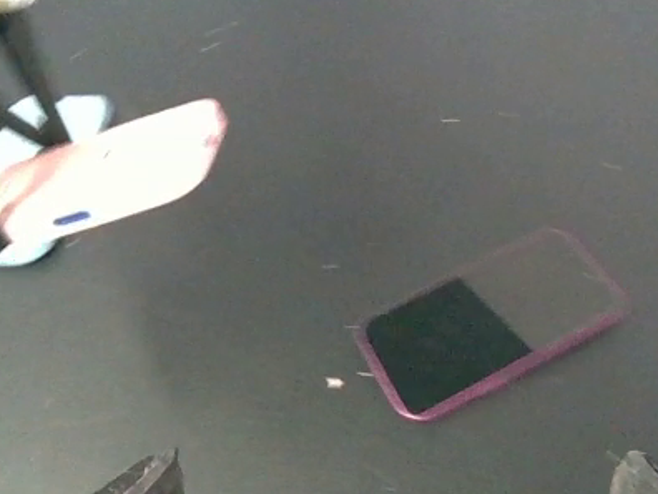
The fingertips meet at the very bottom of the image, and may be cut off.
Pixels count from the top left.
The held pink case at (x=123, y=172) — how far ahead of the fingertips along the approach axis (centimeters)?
18.2cm
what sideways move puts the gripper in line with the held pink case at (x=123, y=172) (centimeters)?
left: 11.2cm
